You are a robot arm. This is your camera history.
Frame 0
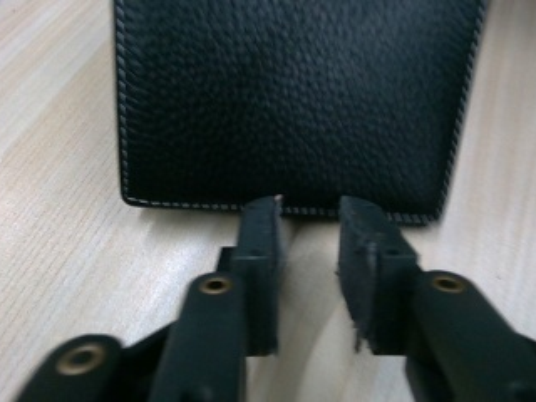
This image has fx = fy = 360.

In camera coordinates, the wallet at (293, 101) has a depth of 8.9 cm.
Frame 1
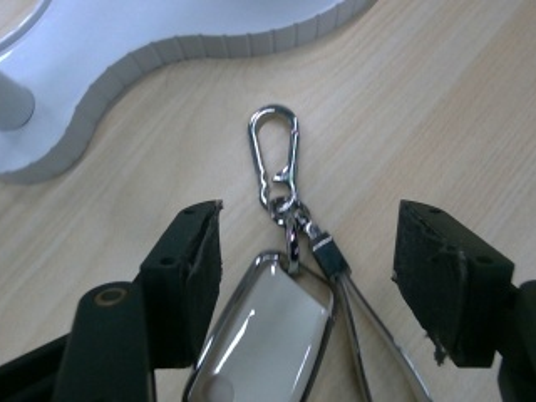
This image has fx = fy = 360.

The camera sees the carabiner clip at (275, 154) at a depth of 15.5 cm.
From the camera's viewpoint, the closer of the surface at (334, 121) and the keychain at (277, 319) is the keychain at (277, 319).
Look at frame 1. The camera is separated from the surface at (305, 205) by 15.0 cm.
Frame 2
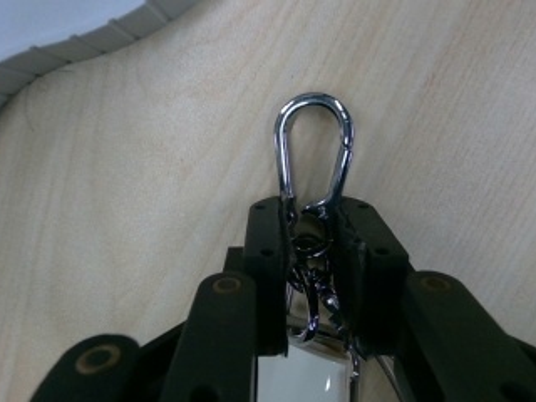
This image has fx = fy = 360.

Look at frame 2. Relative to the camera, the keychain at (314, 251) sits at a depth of 8.9 cm.
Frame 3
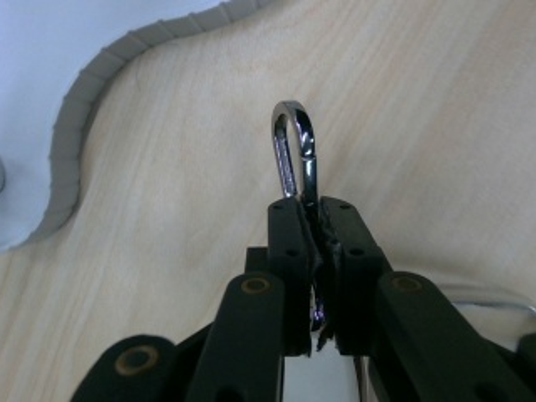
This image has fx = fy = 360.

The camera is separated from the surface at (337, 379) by 14.3 cm.
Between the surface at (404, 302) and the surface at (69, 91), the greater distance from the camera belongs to the surface at (69, 91).
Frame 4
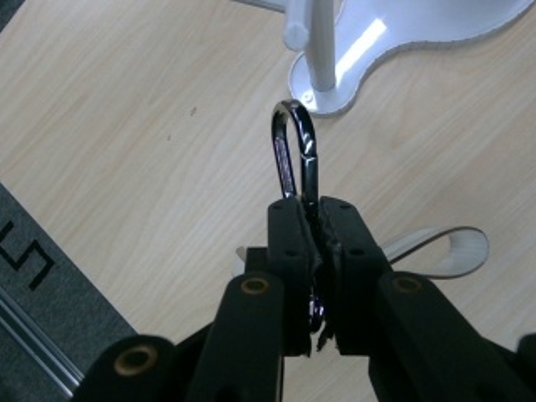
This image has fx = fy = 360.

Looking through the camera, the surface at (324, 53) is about 22.8 cm away.
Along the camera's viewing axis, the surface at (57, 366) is 107.4 cm out.
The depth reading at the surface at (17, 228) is 108.8 cm.
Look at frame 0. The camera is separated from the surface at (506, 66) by 14.3 cm.
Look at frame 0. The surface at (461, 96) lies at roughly 9.0 cm from the camera.
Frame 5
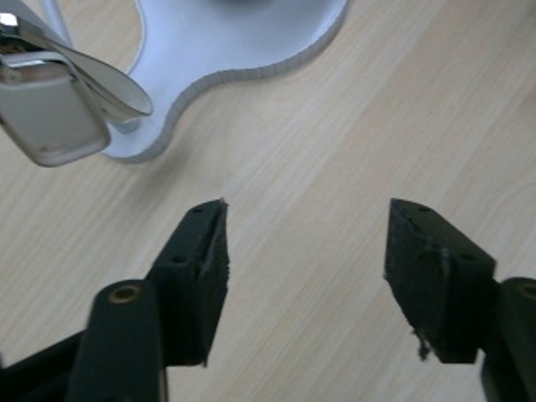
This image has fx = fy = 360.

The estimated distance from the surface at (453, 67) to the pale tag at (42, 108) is 26.6 cm.
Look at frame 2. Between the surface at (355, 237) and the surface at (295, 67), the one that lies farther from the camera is the surface at (295, 67).
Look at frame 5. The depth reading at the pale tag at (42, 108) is 16.4 cm.
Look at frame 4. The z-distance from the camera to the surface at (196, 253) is 33.3 cm.
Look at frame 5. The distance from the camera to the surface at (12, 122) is 16.1 cm.
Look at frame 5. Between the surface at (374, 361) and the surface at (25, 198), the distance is 27.3 cm.
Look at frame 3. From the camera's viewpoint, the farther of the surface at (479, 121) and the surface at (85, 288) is the surface at (85, 288).
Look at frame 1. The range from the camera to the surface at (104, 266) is 15.0 cm.
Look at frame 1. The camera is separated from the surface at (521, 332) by 6.1 cm.
